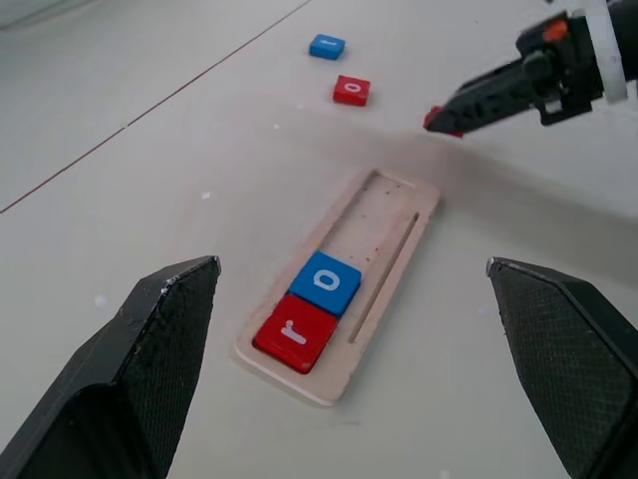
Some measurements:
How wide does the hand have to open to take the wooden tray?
~6.1 centimeters
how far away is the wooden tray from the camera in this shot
~25.0 centimeters
